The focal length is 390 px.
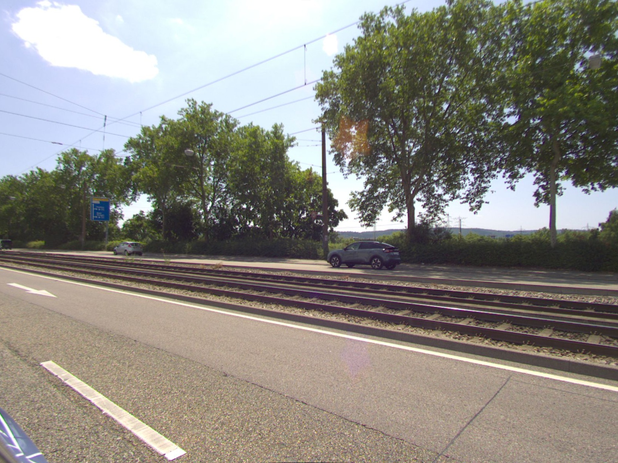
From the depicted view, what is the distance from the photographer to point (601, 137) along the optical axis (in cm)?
1976

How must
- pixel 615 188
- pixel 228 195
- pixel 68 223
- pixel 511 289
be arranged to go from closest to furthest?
pixel 511 289
pixel 615 188
pixel 228 195
pixel 68 223

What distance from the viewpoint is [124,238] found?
220ft

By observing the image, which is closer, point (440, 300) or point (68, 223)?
point (440, 300)

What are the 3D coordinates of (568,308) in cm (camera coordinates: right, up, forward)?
(613, -176, 912)

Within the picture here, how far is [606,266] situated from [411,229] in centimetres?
1134

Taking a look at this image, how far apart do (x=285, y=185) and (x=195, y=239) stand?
55.3 feet

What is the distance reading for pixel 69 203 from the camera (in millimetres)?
63931

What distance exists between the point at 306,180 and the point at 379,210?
9.95m

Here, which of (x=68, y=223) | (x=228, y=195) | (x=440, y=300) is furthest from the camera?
(x=68, y=223)

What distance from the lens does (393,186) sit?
102 feet

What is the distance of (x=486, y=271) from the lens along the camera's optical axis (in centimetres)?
2067

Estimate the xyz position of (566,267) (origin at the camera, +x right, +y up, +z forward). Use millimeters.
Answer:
(14068, -1919, 21084)

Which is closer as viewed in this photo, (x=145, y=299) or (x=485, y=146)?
(x=145, y=299)

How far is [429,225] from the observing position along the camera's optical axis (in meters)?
27.1

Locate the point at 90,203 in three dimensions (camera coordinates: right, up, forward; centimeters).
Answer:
(-3233, 411, 5699)

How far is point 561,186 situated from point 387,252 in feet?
45.7

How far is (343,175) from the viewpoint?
1218 inches

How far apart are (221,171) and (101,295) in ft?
111

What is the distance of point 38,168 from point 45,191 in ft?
13.8

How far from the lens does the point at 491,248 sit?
23489mm

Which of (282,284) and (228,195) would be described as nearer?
(282,284)

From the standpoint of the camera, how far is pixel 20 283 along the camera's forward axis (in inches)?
556
